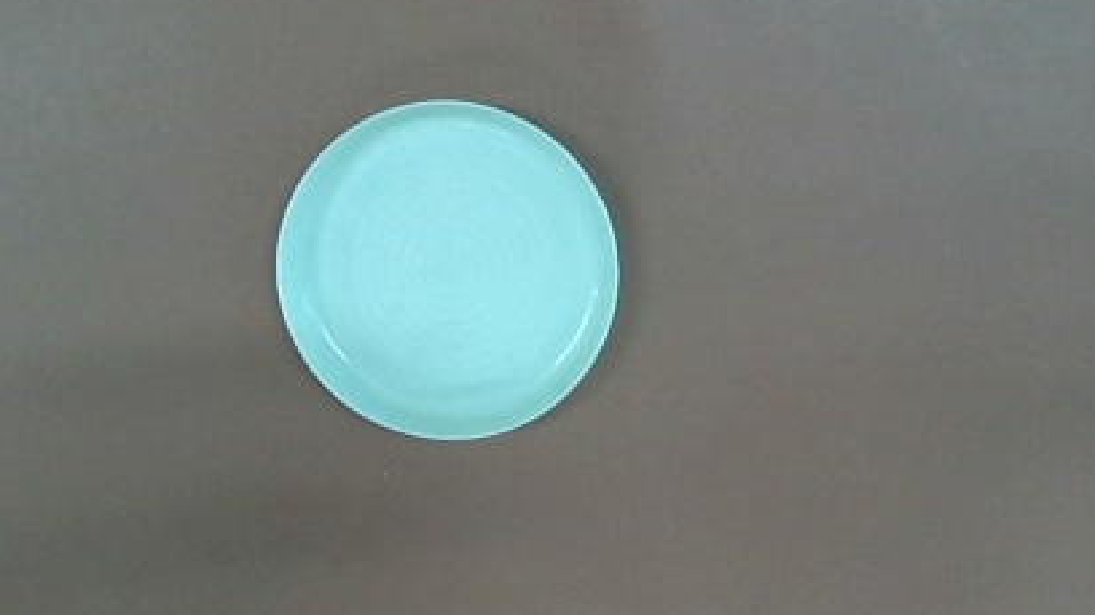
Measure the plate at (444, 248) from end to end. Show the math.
Real size ≈ 18.5 cm
Edges: (277, 269), (618, 269)
Apparent size = 618 - 277 = 341 px
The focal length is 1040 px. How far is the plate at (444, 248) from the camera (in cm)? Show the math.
Distance = focal length × real size / apparent size = 1040 × 18.5 / 341 = 56.4 cm
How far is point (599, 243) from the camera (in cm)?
56.4
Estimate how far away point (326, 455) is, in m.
0.592
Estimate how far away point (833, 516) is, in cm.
59.6
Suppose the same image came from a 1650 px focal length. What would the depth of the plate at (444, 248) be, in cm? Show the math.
Distance = focal length × real size / apparent size = 1650 × 18.5 / 341 = 89.5 cm
